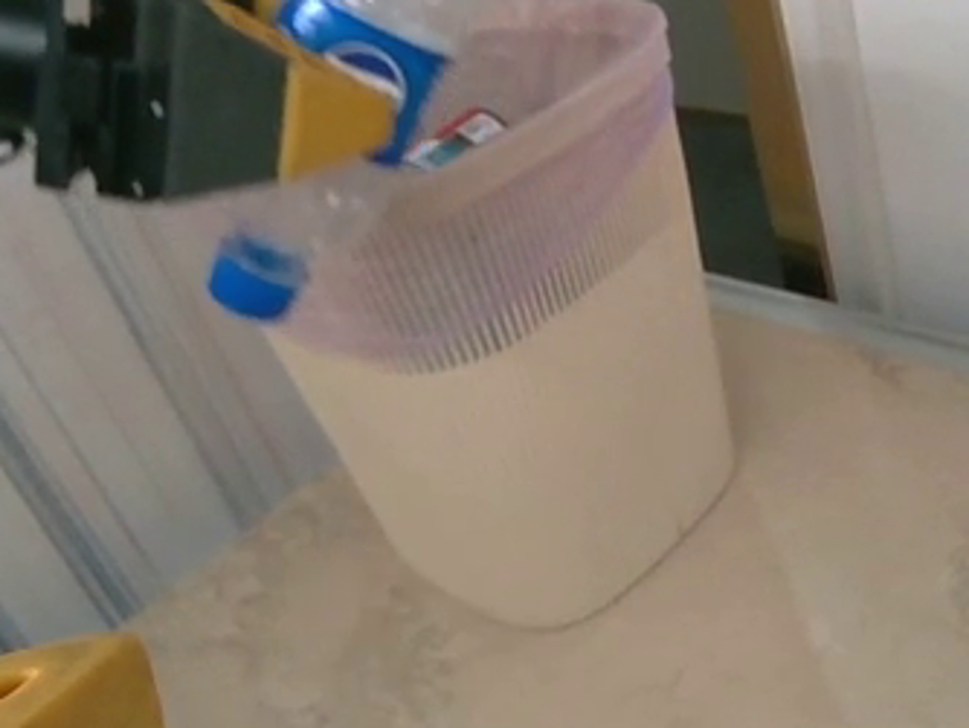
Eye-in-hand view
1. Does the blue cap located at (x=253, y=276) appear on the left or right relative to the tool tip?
left
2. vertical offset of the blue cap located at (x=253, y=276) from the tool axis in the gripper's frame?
down: 0.120 m
